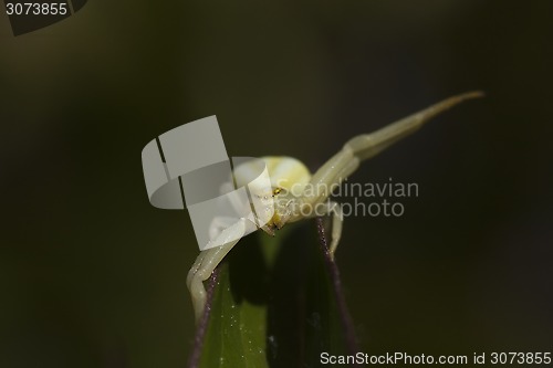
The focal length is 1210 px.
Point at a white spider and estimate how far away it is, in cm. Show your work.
Position in the image: (304, 198)
Edges: (187, 277), (479, 92)
Apparent span = sqrt((479 - 187)^2 + (277 - 92)^2) = 346 px
True span ≈ 2.0 cm
Distance from the camera = focal length * true span / apparent span = 1210 * 2.0 / 346 = 7.0 cm
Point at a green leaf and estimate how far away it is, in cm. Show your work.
Position in the image: (274, 304)
Edges: (190, 364), (332, 262)
Apparent span = sqrt((332 - 190)^2 + (364 - 262)^2) = 175 px
True span ≈ 1.0 cm
Distance from the camera = focal length * true span / apparent span = 1210 * 1.0 / 175 = 6.9 cm
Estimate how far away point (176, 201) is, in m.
0.078
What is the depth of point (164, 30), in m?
0.097
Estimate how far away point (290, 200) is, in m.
0.068
